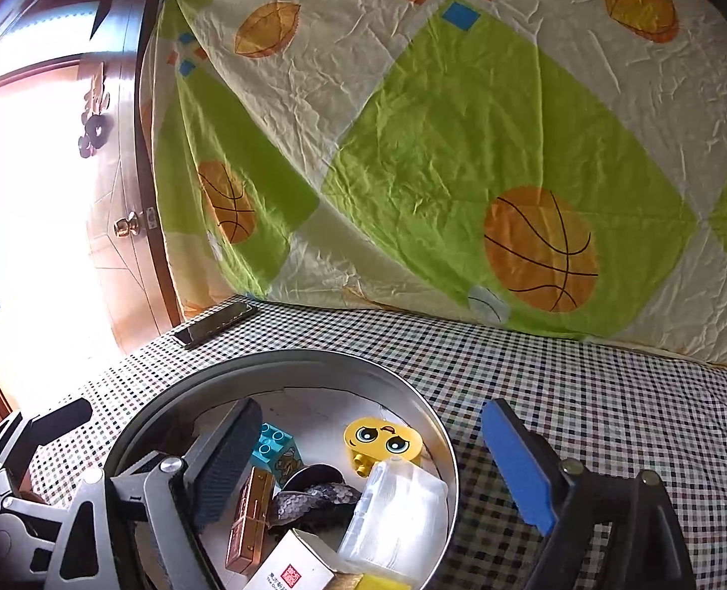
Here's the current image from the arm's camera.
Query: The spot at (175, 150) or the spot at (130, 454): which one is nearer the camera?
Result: spot at (130, 454)
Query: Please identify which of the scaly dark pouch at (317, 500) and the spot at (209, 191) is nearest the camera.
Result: scaly dark pouch at (317, 500)
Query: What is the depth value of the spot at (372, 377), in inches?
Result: 10.4
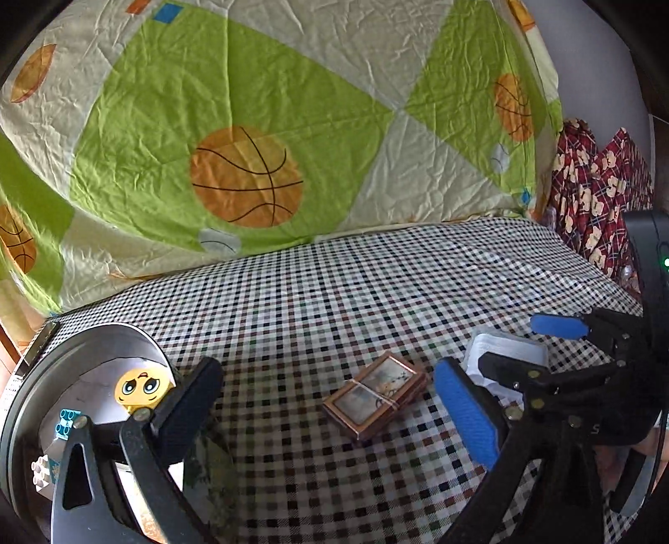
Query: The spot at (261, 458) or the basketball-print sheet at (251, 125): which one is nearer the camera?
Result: spot at (261, 458)
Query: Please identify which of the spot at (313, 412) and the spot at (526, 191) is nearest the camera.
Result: spot at (313, 412)
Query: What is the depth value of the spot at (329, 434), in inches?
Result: 6.3
